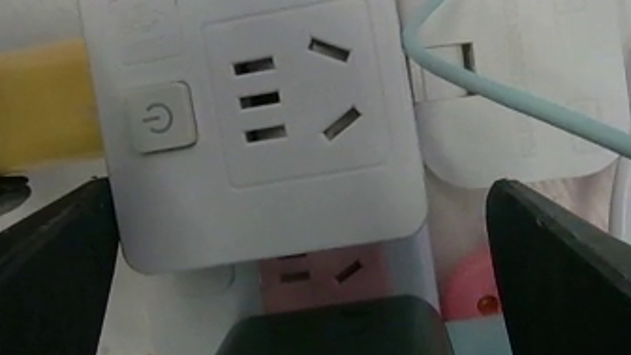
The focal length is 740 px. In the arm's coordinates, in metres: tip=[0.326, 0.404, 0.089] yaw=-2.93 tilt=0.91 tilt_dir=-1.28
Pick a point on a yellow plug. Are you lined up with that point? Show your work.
Yellow plug: pixel (14, 111)
Spot straight below the gripper: (303, 198)
Gap right in the image: about -0.063 m
Gap up in the image: about 0.018 m
Image right, in the arm's axes = (cos(yaw), sin(yaw)) = (cos(-2.93), sin(-2.93)) = (-0.978, -0.210)
Image up, in the arm's axes = (-sin(yaw), cos(yaw)) = (0.210, -0.978)
Move = gap right * image right + gap up * image up = -0.063 * (-0.978, -0.210) + 0.018 * (0.210, -0.978) = (0.065, -0.004) m
Goal = tip + move = (0.326, 0.404) + (0.065, -0.004) = (0.391, 0.400) m
Distance to move = sqrt(0.065^2 + (-0.004)^2) = 0.065 m
Lined up (within 0.02 m)? 0.065 >= 0.02, so no
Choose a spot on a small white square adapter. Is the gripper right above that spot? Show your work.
Small white square adapter: pixel (250, 70)
Spot straight below the gripper: (303, 198)
Gap right in the image: about -0.009 m
Gap up in the image: about 0.025 m
Image right, in the arm's axes = (cos(yaw), sin(yaw)) = (cos(-2.93), sin(-2.93)) = (-0.978, -0.210)
Image up, in the arm's axes = (-sin(yaw), cos(yaw)) = (0.210, -0.978)
Move = gap right * image right + gap up * image up = -0.009 * (-0.978, -0.210) + 0.025 * (0.210, -0.978) = (0.014, -0.023) m
Goal = tip + move = (0.326, 0.404) + (0.014, -0.023) = (0.340, 0.381) m
Distance to move = sqrt(0.014^2 + (-0.023)^2) = 0.027 m
Lined up (within 0.02 m)? 0.027 >= 0.02, so no
